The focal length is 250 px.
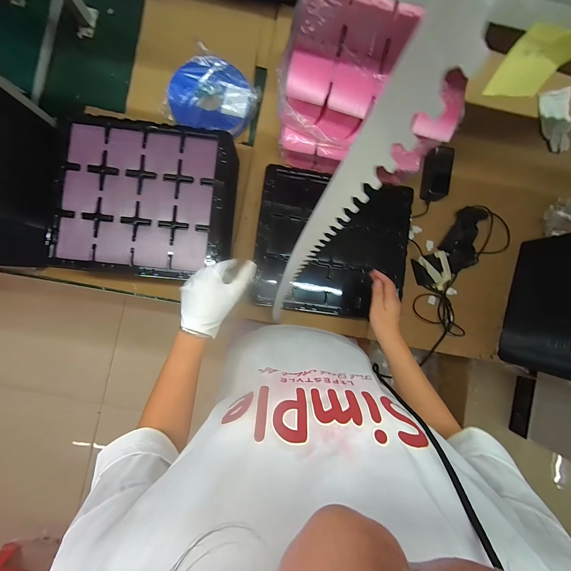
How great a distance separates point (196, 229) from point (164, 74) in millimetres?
469

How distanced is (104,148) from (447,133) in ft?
2.286

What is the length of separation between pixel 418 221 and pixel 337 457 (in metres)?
0.675

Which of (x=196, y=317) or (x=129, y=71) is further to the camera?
(x=129, y=71)

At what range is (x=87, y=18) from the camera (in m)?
0.652

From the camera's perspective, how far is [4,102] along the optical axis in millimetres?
493

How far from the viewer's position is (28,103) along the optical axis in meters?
0.537

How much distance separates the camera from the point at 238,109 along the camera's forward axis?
63.7 cm

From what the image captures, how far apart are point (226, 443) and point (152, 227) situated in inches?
19.03

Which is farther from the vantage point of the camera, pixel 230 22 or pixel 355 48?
pixel 230 22

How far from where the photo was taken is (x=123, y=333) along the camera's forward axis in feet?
4.474

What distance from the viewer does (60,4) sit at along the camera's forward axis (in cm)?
64.5

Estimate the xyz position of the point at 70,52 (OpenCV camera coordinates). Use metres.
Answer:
(-0.562, -0.608, 0.654)

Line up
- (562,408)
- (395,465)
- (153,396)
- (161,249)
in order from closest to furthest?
1. (395,465)
2. (153,396)
3. (161,249)
4. (562,408)

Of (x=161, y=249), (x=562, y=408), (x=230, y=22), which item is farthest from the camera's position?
(x=562, y=408)

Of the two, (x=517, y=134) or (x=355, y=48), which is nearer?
(x=355, y=48)

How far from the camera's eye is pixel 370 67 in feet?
1.448

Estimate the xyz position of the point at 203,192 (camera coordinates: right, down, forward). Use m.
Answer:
(-0.183, -0.208, 0.561)

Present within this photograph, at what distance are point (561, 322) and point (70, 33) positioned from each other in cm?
144.2

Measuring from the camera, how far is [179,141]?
0.554m

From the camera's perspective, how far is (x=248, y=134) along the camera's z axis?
0.686m

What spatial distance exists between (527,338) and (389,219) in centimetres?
55.2

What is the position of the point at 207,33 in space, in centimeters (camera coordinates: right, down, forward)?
(-20.6, -66.9, 66.5)
